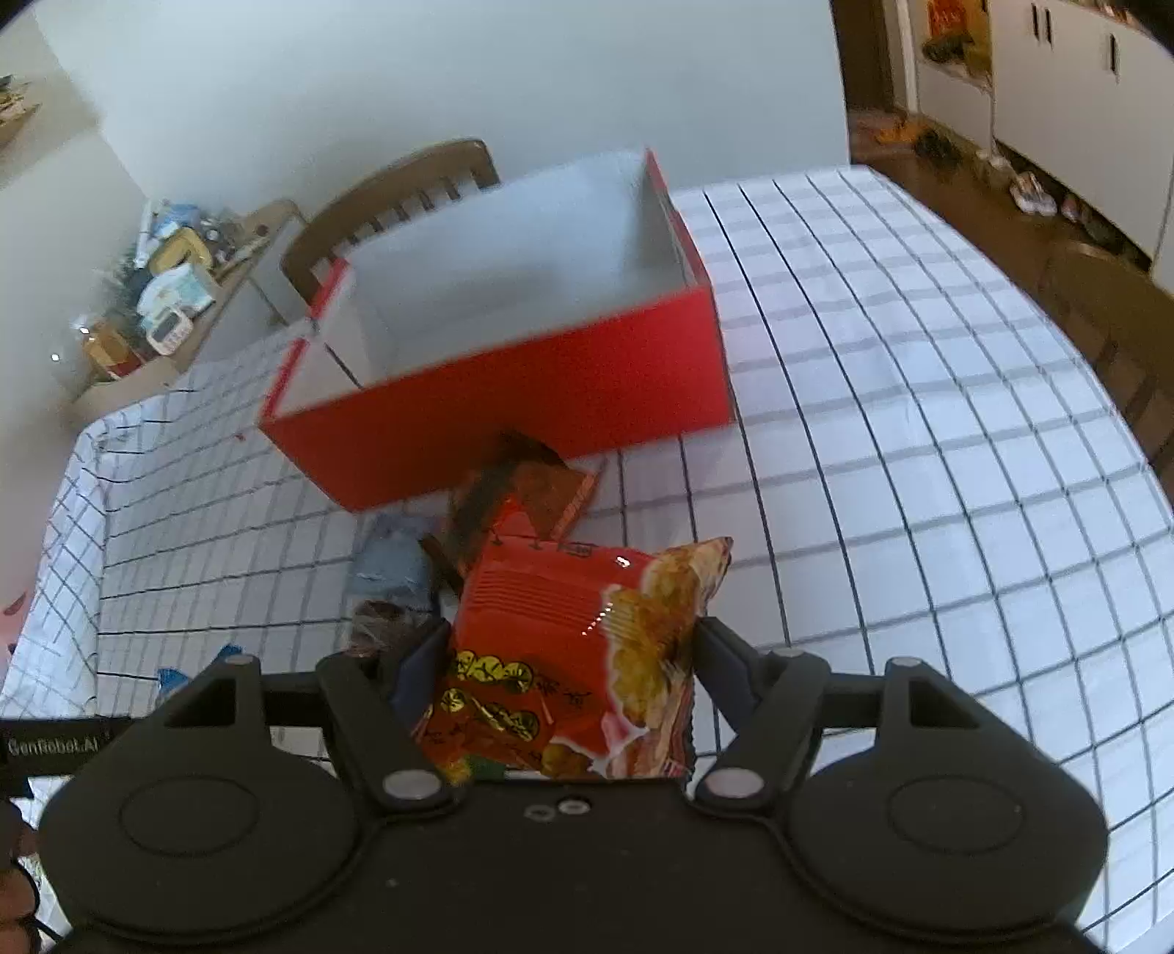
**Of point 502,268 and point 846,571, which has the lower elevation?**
point 846,571

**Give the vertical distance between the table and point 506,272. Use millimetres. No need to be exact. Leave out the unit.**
31

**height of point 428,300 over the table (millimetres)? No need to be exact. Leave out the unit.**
32

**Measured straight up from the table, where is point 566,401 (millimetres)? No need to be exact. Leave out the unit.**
57

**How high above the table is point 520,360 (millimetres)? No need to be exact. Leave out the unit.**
95

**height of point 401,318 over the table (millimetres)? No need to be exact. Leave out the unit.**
24

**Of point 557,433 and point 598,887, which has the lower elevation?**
point 557,433

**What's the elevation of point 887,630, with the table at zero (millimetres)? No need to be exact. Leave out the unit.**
0

